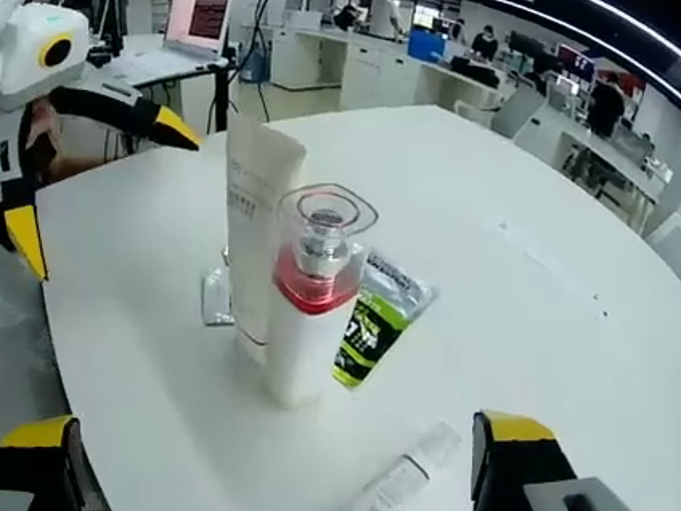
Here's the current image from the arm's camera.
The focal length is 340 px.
What is the depth value of the white pump bottle at <307, 304>? Roughly 6.3 inches.
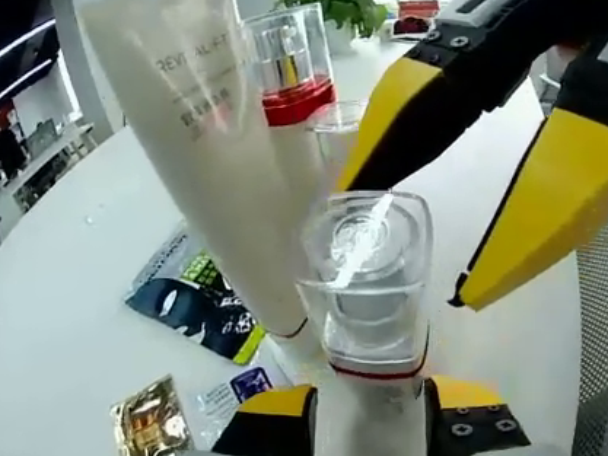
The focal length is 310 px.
What is the depth value of the tall cream tube at <199, 109>? Roughly 3.3 inches.
